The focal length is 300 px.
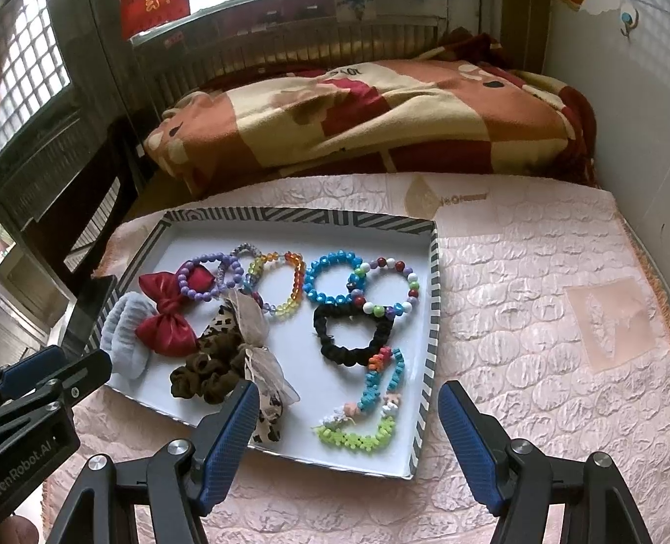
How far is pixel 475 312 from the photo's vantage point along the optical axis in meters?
0.250

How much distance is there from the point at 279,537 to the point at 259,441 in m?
0.078

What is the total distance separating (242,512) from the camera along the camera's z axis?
16.4 centimetres

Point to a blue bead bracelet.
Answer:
(334, 278)

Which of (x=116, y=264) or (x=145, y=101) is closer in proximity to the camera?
(x=116, y=264)

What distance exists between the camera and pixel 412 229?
288 mm

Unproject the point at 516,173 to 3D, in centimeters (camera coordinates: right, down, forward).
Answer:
(25.2, -14.7, 35.7)

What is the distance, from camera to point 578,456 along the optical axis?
0.495 feet

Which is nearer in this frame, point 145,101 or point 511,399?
point 511,399

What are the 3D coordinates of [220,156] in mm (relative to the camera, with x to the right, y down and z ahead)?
(-140, -145, 336)

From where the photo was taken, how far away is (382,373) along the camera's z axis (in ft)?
0.730

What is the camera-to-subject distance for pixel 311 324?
259mm

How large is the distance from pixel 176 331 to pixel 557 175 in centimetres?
52.3

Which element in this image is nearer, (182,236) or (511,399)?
(511,399)

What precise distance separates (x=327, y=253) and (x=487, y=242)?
6.85 inches

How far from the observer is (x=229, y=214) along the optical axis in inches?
13.02

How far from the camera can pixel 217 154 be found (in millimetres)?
333

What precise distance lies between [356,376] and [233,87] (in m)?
0.551

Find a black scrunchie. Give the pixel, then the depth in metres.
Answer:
[350,335], 0.248 metres
